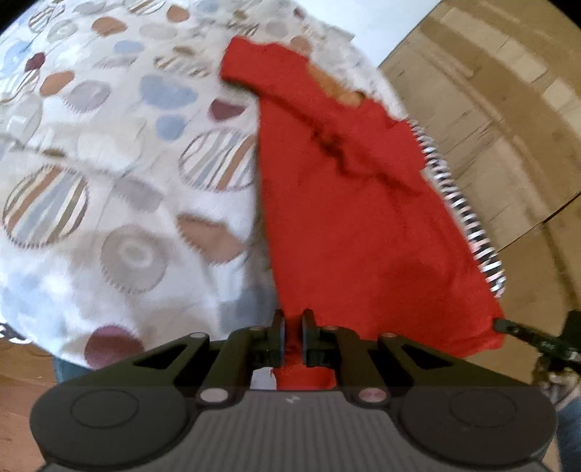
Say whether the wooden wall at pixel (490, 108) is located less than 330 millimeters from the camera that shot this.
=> No
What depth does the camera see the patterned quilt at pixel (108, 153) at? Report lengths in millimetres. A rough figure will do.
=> 180 millimeters
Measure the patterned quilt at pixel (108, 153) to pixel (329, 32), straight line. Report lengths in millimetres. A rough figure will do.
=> 778 millimeters
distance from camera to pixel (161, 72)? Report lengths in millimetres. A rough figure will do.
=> 239 millimeters
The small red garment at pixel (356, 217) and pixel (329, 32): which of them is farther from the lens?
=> Pixel (329, 32)
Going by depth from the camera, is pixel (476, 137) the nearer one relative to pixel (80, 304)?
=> No
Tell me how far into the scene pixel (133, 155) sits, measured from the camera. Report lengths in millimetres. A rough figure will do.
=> 192 millimeters
